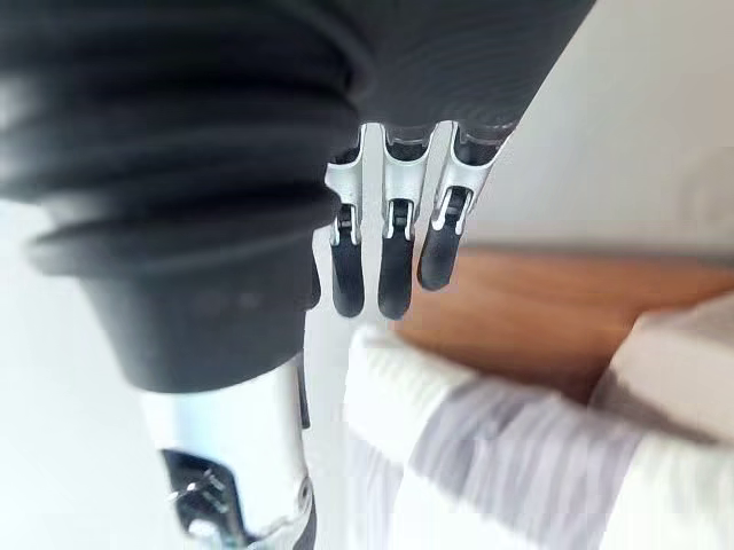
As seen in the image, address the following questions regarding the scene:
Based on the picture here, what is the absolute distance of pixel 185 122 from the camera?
43 millimetres

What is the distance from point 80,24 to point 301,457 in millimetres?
80

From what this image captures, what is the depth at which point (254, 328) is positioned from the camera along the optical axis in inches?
2.33

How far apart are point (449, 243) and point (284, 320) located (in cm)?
10.2

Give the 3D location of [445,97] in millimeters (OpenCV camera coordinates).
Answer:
(19, -42, 76)

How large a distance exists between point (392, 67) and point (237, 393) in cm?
6.6

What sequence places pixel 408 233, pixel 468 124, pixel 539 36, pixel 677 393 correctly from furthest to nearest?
pixel 677 393 → pixel 408 233 → pixel 468 124 → pixel 539 36

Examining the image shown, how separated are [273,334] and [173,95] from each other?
0.038 metres

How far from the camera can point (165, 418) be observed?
63 millimetres

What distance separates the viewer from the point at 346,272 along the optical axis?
0.517ft

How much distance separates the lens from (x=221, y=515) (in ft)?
0.224

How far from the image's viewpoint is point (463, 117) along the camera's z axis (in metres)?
0.085

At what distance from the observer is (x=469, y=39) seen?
62mm

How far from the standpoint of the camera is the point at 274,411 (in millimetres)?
67

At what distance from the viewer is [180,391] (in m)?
0.060

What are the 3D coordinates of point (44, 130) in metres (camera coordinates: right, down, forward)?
(-0.040, -0.020, 0.043)

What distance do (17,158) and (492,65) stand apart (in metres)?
0.080

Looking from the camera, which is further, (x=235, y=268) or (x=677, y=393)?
(x=677, y=393)

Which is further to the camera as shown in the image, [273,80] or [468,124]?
[468,124]

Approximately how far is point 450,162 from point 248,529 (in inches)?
4.76

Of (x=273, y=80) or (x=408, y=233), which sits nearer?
(x=273, y=80)

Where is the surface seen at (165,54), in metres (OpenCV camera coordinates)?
(-0.023, -0.028, 0.041)

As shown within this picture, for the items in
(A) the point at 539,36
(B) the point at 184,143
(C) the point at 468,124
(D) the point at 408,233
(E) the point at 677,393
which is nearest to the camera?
(B) the point at 184,143
